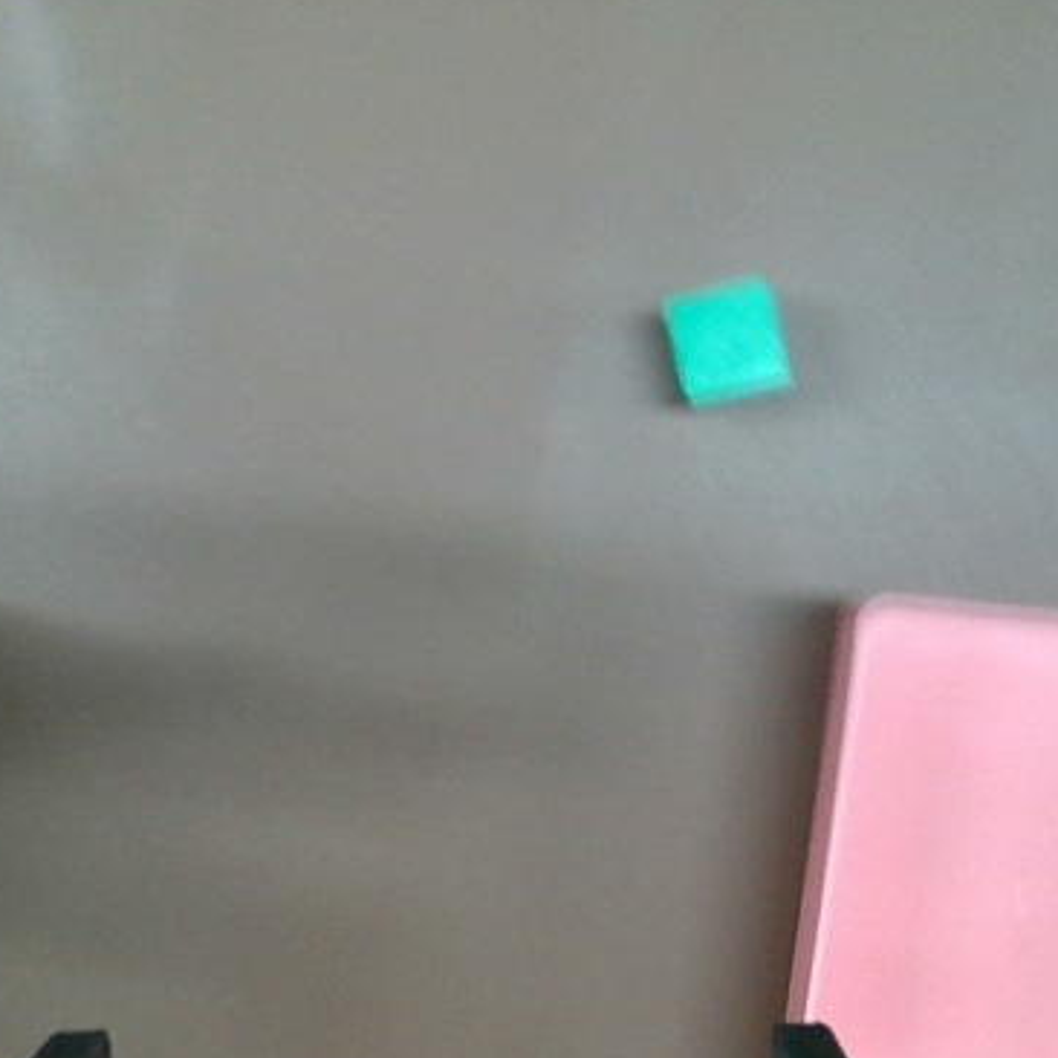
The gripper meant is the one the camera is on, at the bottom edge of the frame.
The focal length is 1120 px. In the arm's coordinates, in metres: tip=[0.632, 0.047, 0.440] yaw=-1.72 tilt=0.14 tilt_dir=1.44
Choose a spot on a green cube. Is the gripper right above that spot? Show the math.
Green cube: at (727, 325)
Going straight down, the gripper lands at: (608, 647)
Error right in the picture ≈ 0.060 m
Error up in the picture ≈ 0.160 m
Picture right, in the arm's axes = (cos(yaw), sin(yaw)) = (cos(-1.72), sin(-1.72)) = (-0.149, -0.989)
Picture up, in the arm's axes = (-sin(yaw), cos(yaw)) = (0.989, -0.149)
Move = error right × picture right + error up × picture up = 0.060 × (-0.149, -0.989) + 0.160 × (0.989, -0.149) = (0.149, -0.083) m
New position = tip + move = (0.632, 0.047) + (0.149, -0.083) = (0.781, -0.036) m
Length of the move = √(0.149² + (-0.083)²) = 0.171 m
Lined up (within 0.02 m)? 0.171 ≥ 0.02, so no
